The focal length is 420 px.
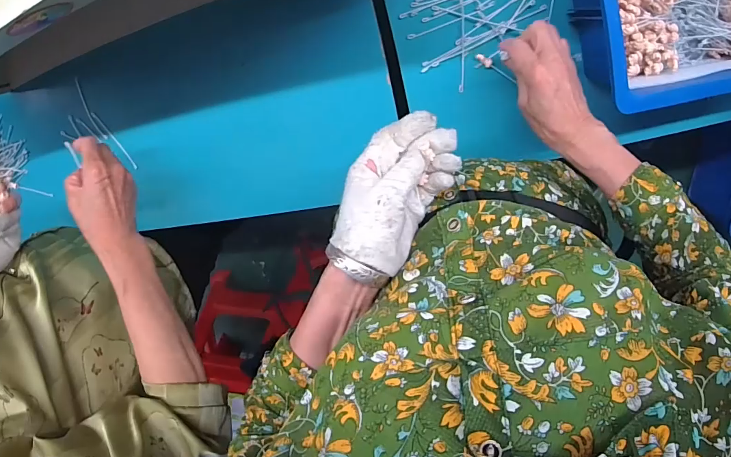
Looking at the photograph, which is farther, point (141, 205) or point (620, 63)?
point (141, 205)

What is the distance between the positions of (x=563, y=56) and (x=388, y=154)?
19.7 cm

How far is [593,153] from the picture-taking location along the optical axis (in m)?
0.342

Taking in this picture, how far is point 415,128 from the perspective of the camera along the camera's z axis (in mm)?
336

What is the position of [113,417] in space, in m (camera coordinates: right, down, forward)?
(-0.230, 0.192, 0.323)

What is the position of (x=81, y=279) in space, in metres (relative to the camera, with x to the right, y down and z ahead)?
(-0.350, 0.076, 0.440)

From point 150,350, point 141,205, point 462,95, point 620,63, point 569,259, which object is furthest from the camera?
point 141,205

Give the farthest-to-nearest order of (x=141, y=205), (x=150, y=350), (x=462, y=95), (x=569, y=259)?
(x=141, y=205), (x=462, y=95), (x=150, y=350), (x=569, y=259)

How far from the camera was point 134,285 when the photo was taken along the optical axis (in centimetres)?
37.5

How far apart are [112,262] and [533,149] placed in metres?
0.484

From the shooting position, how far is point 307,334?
0.335 meters

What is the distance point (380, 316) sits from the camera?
27.5 centimetres

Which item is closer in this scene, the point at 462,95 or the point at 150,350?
the point at 150,350

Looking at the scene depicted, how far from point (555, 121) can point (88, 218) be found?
470mm

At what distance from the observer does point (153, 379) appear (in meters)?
0.366

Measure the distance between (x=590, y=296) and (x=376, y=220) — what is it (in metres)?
0.160

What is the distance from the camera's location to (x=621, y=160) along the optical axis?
0.335 m

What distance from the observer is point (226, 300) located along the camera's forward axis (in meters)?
1.337

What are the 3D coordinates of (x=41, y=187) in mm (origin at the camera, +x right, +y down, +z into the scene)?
(-539, -50, 552)

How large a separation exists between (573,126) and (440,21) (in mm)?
187

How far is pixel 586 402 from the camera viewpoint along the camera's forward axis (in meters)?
0.178

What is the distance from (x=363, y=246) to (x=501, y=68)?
0.274 meters
